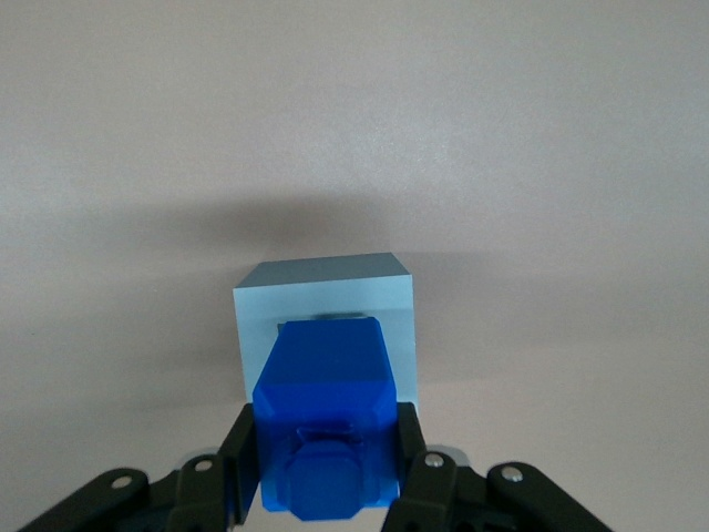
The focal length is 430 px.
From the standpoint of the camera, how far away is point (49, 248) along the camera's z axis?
28.3 centimetres

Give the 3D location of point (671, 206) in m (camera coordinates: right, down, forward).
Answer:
(0.224, -0.043, 0.304)

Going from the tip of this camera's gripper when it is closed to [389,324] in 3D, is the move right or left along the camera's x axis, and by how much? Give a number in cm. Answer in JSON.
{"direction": "right", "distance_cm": 2.6}

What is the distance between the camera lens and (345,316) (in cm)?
21.9

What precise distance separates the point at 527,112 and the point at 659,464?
0.298m

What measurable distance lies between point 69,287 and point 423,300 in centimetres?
24.4

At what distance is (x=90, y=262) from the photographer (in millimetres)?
286

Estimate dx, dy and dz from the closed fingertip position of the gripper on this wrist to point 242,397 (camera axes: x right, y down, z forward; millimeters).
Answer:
(-75, 42, 154)

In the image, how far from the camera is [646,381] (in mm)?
327

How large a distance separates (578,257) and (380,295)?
169 mm

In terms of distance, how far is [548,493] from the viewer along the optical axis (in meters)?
0.091

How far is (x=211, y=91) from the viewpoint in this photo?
0.891ft

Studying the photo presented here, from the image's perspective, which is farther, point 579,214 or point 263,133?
point 579,214

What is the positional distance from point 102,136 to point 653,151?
37.1cm

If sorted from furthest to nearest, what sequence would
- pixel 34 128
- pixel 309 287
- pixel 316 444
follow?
pixel 34 128 → pixel 309 287 → pixel 316 444

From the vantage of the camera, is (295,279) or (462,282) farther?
(462,282)

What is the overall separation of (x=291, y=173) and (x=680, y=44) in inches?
10.82

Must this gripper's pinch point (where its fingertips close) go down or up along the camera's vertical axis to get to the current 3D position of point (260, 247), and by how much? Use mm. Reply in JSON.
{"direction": "up", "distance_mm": 66}

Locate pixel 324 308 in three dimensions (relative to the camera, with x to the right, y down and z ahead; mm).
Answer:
(-19, 22, 224)

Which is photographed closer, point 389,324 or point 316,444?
point 316,444

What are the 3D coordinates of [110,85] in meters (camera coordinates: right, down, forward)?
(-0.158, -0.114, 0.267)

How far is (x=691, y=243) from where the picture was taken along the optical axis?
309mm

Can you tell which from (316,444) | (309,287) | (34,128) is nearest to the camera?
(316,444)

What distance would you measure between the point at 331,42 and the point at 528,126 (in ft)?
0.466

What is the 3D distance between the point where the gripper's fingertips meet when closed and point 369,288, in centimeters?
8.2

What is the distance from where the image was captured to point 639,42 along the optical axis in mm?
283

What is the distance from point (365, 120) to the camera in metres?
0.281
